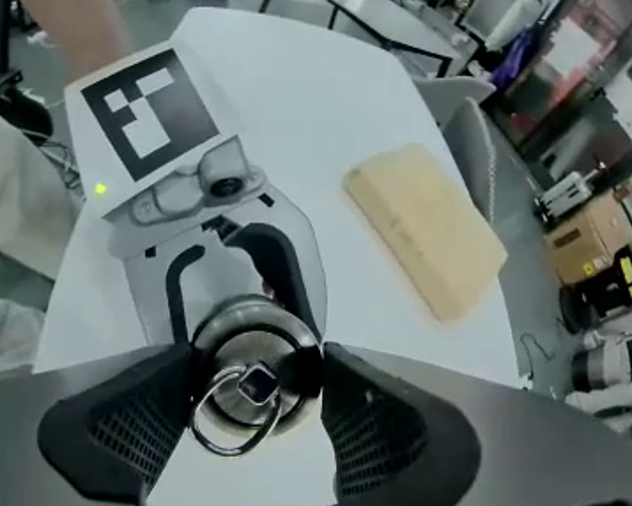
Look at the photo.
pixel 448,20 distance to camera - 238 cm
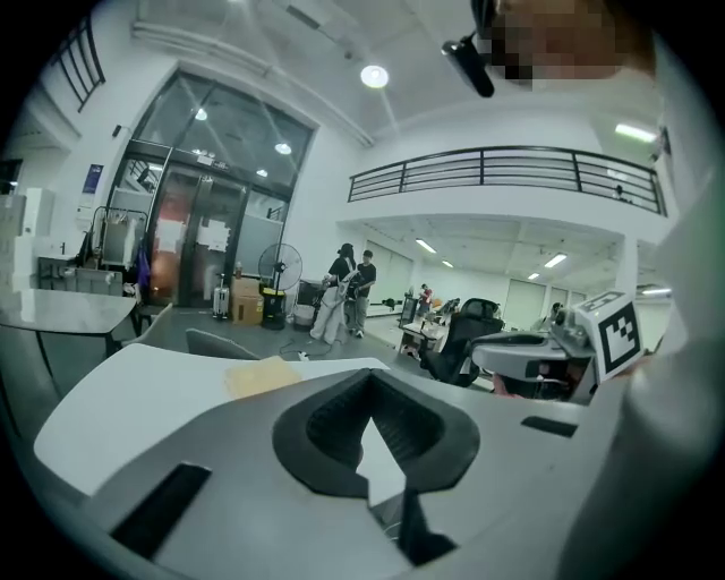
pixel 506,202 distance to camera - 178 cm
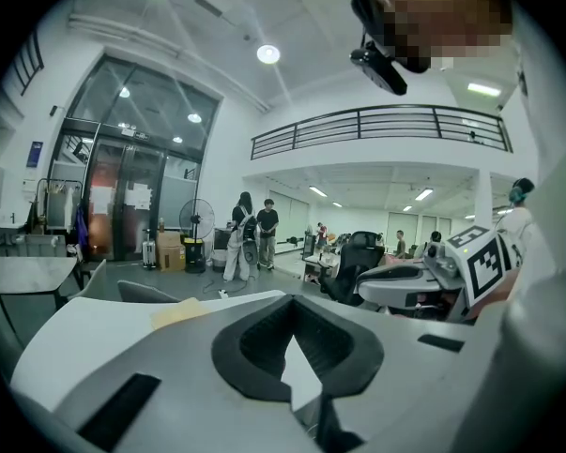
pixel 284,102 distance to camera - 344 cm
